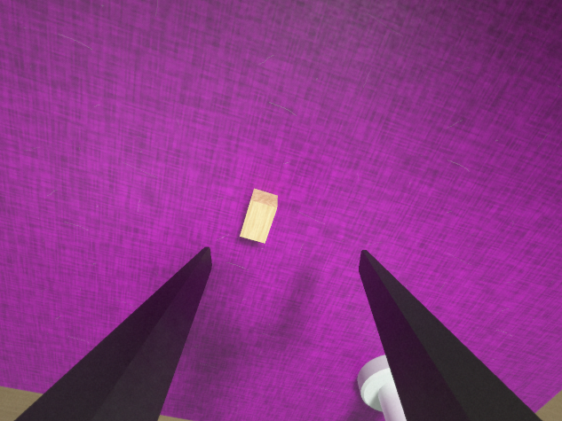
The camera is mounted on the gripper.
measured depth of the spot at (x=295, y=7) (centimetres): 19
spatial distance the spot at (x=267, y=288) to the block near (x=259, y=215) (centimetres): 11
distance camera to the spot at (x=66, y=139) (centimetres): 23
